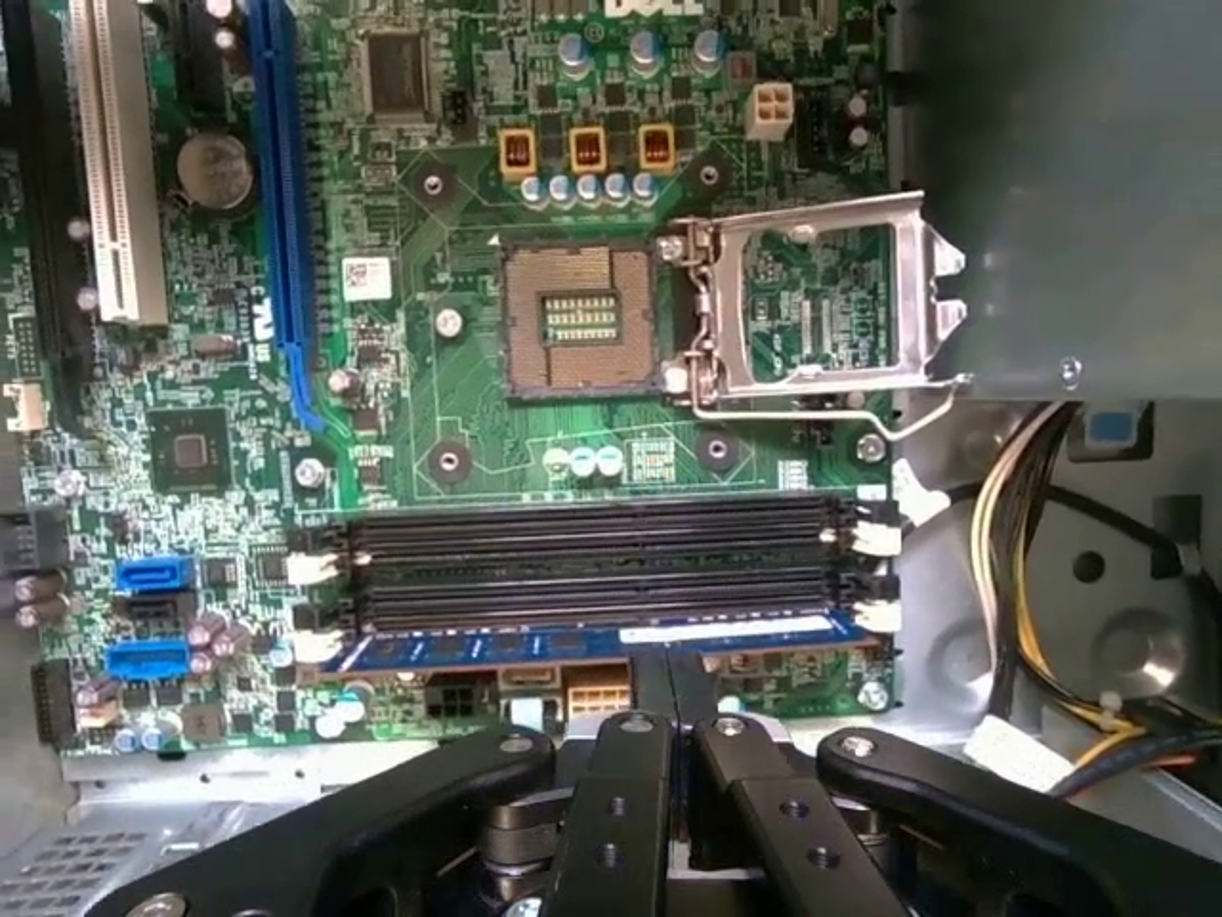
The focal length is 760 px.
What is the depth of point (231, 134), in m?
0.199
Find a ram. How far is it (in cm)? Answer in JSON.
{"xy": [476, 650], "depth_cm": 19.4}
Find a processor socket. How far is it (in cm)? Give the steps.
Position in the image: (573, 314)
Endpoints: (577, 247), (581, 396)
Apparent size = √((581 - 577)² + (396 - 247)²) = 149 px
True size ≈ 4.0 cm
Depth = focal length × true size / apparent size = 760 × 4.0 / 149 = 20.4 cm
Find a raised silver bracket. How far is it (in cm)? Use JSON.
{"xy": [814, 298], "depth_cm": 20.9}
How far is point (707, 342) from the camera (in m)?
0.201
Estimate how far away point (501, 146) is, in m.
0.196
